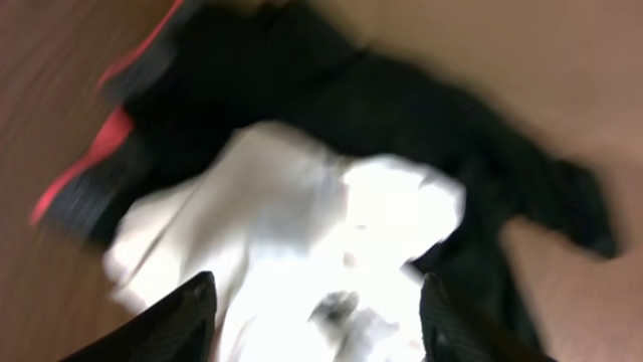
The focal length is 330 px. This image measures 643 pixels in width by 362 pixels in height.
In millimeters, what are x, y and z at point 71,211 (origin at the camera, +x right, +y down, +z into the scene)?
(-203, 26, 266)

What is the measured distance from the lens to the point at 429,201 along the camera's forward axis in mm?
273

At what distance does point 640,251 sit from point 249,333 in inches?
14.03

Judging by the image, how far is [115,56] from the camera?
329 millimetres

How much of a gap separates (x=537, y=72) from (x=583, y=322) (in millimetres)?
233

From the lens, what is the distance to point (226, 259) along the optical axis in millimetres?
250

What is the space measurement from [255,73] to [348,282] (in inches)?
8.26

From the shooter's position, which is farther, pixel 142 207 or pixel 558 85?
pixel 558 85

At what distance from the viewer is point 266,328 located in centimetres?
27.0

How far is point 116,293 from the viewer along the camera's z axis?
0.29 meters

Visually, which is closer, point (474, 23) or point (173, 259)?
point (173, 259)

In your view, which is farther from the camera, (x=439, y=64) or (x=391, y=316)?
(x=439, y=64)

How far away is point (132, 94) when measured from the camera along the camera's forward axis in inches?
11.78

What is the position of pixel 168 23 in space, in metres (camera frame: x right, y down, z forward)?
(-0.143, -0.149, 0.309)

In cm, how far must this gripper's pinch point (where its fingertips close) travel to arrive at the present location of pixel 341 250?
17.9

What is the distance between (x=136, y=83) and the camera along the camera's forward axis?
0.982 ft

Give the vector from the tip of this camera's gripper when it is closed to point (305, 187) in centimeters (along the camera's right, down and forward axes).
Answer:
(-1.0, -2.8, 17.4)

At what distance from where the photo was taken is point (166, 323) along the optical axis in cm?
6.6

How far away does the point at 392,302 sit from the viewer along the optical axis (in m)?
0.28

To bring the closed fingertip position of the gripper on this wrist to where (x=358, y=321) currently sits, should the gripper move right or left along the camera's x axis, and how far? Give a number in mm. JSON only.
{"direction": "right", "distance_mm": 34}

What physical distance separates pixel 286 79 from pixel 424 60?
0.14m

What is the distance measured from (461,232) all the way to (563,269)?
9.8 centimetres

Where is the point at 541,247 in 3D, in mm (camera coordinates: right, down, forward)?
(209, 64, 303)

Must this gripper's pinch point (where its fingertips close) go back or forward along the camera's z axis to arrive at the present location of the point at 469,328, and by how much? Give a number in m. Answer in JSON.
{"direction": "back", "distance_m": 0.029}

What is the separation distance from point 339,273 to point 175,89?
0.728ft
